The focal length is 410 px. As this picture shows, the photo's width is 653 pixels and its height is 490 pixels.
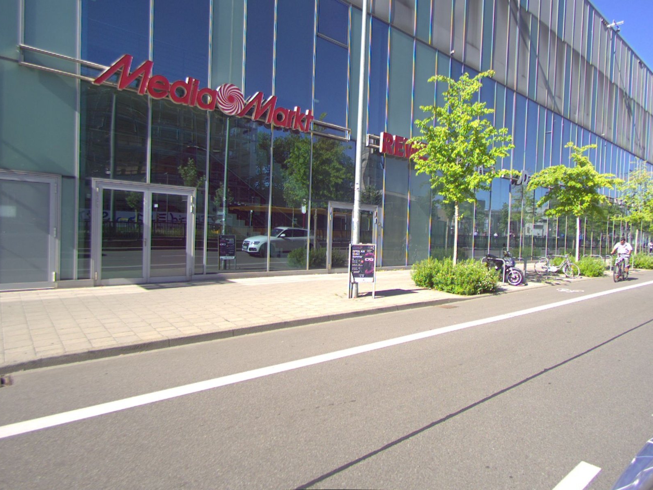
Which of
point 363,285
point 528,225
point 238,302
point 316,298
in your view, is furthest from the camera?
point 528,225

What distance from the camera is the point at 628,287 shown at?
13468 millimetres

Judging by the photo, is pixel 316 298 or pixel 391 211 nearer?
pixel 316 298

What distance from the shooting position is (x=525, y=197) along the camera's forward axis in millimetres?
25223

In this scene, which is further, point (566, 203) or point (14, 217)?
point (566, 203)

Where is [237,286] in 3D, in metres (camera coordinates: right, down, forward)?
(-2.20, 1.00, 10.18)

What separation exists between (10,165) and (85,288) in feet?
9.32

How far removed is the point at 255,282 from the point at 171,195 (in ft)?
10.0

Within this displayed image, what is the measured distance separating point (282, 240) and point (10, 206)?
49.1ft

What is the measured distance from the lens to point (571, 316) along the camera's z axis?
320 inches

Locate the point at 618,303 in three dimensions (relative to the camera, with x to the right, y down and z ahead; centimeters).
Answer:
(737, 142, 1006)

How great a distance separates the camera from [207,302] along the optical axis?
325 inches

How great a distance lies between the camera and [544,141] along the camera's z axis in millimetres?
23683

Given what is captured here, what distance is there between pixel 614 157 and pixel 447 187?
89.1 feet

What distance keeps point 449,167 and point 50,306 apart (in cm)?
972

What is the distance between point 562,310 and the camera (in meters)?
8.88

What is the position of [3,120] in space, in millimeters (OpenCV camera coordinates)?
(-6569, -2449, 8381)

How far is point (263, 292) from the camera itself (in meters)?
9.51

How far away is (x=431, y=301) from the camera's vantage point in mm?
9831

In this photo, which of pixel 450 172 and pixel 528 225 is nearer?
pixel 450 172

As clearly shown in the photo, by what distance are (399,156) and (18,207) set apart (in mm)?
12242

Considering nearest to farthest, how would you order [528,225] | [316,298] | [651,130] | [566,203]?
[316,298] → [566,203] → [528,225] → [651,130]

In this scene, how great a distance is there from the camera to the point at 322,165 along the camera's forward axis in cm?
1740
